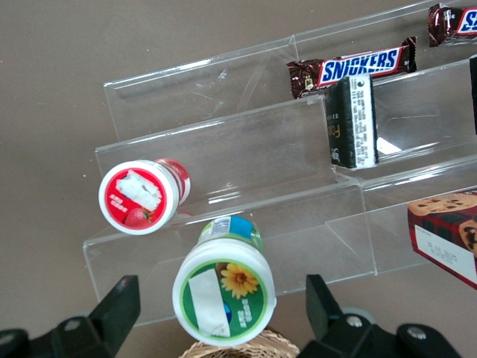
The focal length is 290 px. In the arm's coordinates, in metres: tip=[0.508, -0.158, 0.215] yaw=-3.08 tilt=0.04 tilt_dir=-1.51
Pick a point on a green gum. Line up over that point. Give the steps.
Green gum: at (224, 289)
Spot straight below the gripper: (223, 278)
Error right in the image ≈ 0.001 m
Error up in the image ≈ -0.002 m
Image right, in the arm's axes = (cos(yaw), sin(yaw)) = (cos(-3.08), sin(-3.08)) = (-0.998, -0.062)
Image up, in the arm's axes = (-sin(yaw), cos(yaw)) = (0.062, -0.998)
Move = error right × image right + error up × image up = 0.001 × (-0.998, -0.062) + (-0.002) × (0.062, -0.998) = (-0.001, 0.002) m
Target = tip + move = (0.508, -0.158) + (-0.001, 0.002) = (0.507, -0.156) m
Distance to move = √((-0.001)² + 0.002²) = 0.002 m
Lined up before moving (within 0.02 m)? 0.002 < 0.02, so yes
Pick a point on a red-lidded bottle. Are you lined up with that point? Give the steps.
Red-lidded bottle: at (142, 195)
Spot straight below the gripper: (223, 278)
Error right in the image ≈ -0.061 m
Error up in the image ≈ 0.039 m
Image right, in the arm's axes = (cos(yaw), sin(yaw)) = (cos(-3.08), sin(-3.08)) = (-0.998, -0.062)
Image up, in the arm's axes = (-sin(yaw), cos(yaw)) = (0.062, -0.998)
Move = error right × image right + error up × image up = -0.061 × (-0.998, -0.062) + 0.039 × (0.062, -0.998) = (0.063, -0.035) m
Target = tip + move = (0.508, -0.158) + (0.063, -0.035) = (0.571, -0.193) m
Distance to move = √(0.063² + (-0.035)²) = 0.072 m
Lined up (within 0.02 m)? 0.072 ≥ 0.02, so no
